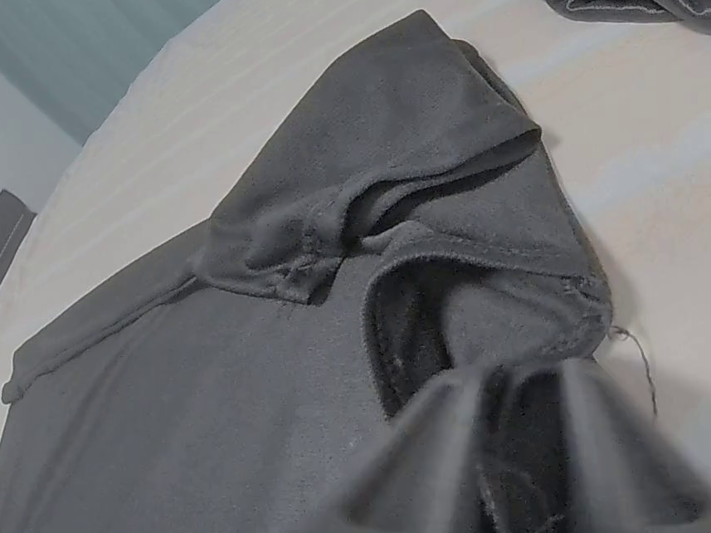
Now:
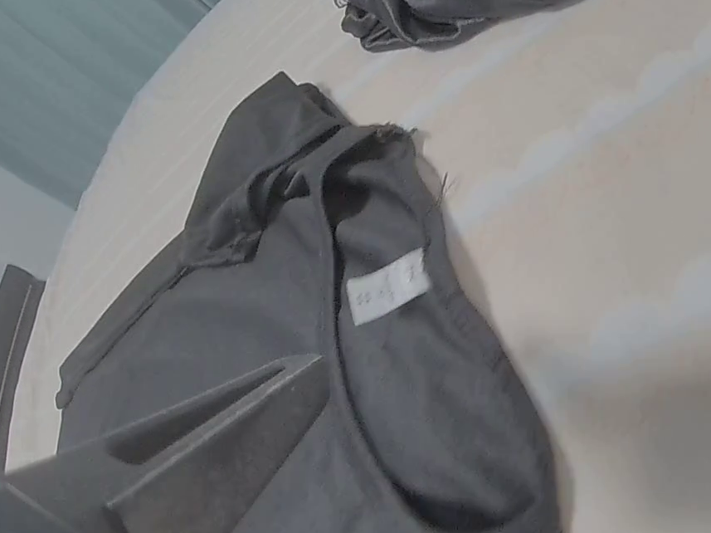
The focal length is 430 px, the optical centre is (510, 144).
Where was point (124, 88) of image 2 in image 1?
[159, 34]
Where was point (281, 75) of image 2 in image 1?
[423, 17]
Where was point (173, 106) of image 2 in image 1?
[212, 57]
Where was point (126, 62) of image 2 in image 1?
[166, 7]
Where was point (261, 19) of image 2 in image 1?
out of view
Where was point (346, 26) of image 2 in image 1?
out of view
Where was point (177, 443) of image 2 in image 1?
on the gripper
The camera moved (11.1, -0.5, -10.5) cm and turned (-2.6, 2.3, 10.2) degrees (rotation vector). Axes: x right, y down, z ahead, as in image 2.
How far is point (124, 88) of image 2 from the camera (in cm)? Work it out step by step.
Match in image 1: (159, 34)
Lens distortion: too large to triangulate
Estimated depth ~ 148.7 cm
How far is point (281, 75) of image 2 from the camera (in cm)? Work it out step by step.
Match in image 1: (423, 17)
Lens distortion: too large to triangulate
Estimated depth ~ 29.0 cm
